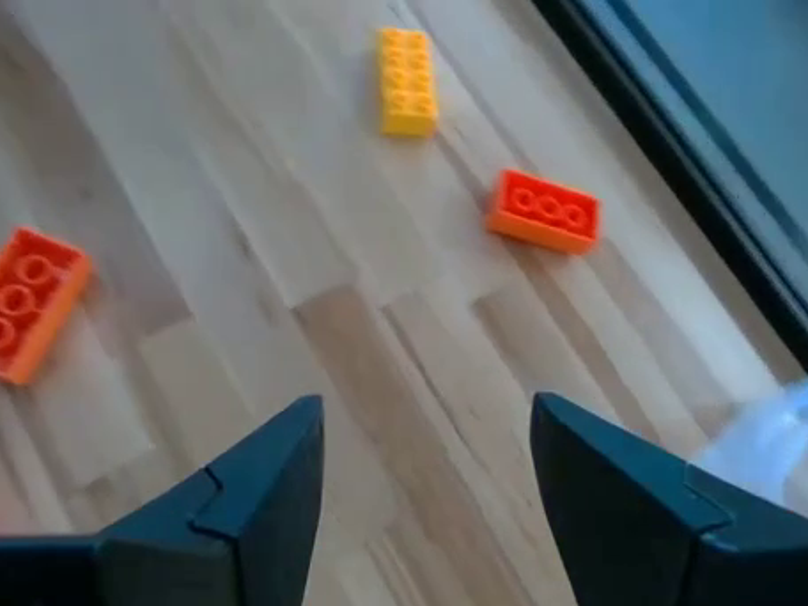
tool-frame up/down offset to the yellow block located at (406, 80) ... 7.0 cm up
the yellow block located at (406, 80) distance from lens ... 34.4 cm
